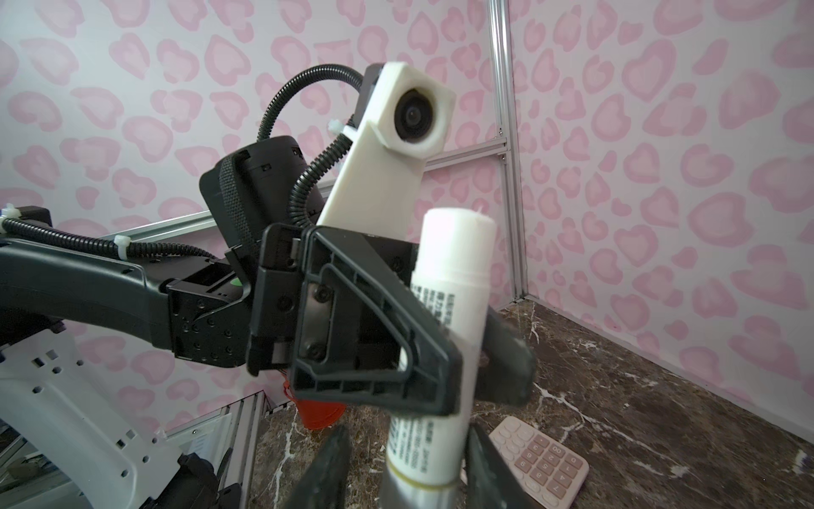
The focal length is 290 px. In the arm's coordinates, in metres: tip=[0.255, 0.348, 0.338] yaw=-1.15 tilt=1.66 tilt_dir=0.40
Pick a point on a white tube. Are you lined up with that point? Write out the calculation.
White tube: pixel (454, 246)
Going straight down, the gripper lands at: (401, 418)
Offset right in the image ~ 0.027 m
Offset up in the image ~ 0.008 m
Image right, in the arm's axes = (cos(yaw), sin(yaw)) = (cos(-1.15), sin(-1.15)) = (0.408, -0.913)
Image up, in the arm's axes = (-sin(yaw), cos(yaw)) = (0.913, 0.408)
Move = offset right * image right + offset up * image up = 0.027 * (0.408, -0.913) + 0.008 * (0.913, 0.408) = (0.018, -0.021) m
Target = tip + move = (0.255, 0.348) + (0.018, -0.021) = (0.273, 0.327) m
Length of the move = sqrt(0.018**2 + (-0.021)**2) = 0.028 m
Lined up (within 0.02 m)? 0.028 >= 0.02, so no
